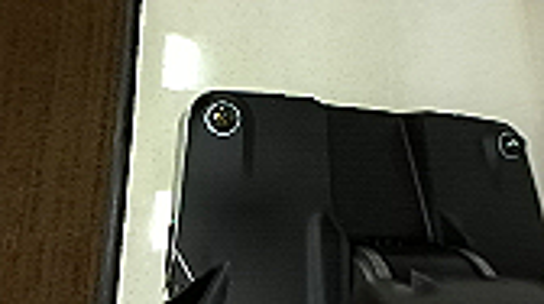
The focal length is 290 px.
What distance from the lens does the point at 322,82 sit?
0.814 metres

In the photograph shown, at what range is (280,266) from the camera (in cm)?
41.0

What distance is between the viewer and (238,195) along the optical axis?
0.430 metres

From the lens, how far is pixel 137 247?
2.125 feet

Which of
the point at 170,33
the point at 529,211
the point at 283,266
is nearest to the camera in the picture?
the point at 283,266

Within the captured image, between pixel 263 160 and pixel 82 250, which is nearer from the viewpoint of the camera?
pixel 263 160

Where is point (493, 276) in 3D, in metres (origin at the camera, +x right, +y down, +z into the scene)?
(0.282, 0.159, 0.373)

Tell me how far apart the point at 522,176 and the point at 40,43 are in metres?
1.050

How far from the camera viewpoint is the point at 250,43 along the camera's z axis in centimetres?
78.7

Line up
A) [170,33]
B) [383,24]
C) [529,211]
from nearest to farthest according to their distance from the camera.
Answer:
1. [529,211]
2. [170,33]
3. [383,24]

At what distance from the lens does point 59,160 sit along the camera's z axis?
63.8 centimetres

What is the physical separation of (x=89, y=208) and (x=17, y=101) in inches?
10.96

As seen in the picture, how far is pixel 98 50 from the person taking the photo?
689mm

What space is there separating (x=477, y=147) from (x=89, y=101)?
0.817 metres

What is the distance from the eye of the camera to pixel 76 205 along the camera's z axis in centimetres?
63.3

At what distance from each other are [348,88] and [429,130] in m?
0.334

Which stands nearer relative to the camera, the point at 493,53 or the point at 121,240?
the point at 121,240

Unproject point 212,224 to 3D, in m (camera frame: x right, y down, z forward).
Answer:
(-0.084, 0.102, 0.411)

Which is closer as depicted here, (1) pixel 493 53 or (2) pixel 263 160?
(2) pixel 263 160

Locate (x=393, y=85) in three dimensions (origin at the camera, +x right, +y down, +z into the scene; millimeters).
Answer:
(356, -196, 862)

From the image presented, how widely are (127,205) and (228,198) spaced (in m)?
0.351

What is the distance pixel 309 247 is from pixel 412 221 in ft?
0.674

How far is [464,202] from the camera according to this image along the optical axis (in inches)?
20.07
